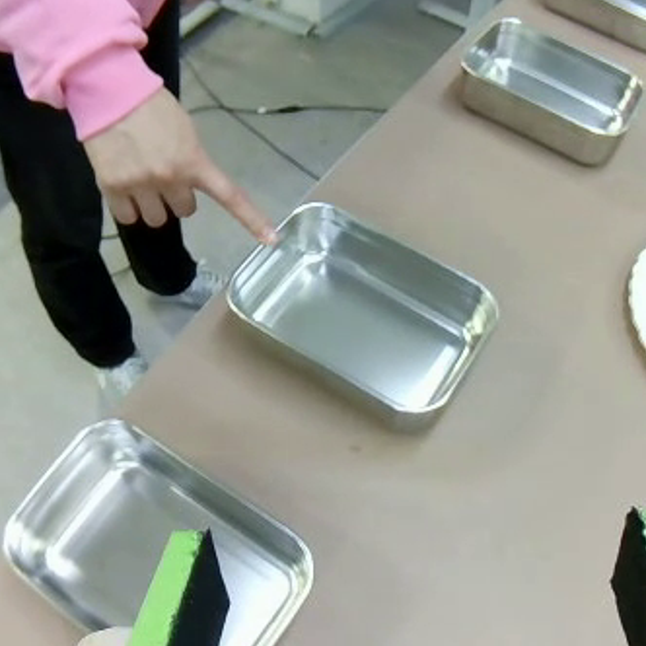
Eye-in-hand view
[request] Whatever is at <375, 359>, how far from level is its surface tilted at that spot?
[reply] 1°
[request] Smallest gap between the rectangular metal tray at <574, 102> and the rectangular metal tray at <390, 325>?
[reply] 224 millimetres
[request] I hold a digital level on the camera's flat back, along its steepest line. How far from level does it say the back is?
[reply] 33°
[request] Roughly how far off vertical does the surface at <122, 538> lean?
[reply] 89°
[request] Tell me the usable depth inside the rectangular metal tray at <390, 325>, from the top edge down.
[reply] 50 millimetres
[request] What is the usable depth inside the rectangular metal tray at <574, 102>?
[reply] 47 millimetres
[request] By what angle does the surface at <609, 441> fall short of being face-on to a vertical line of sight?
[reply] 0°
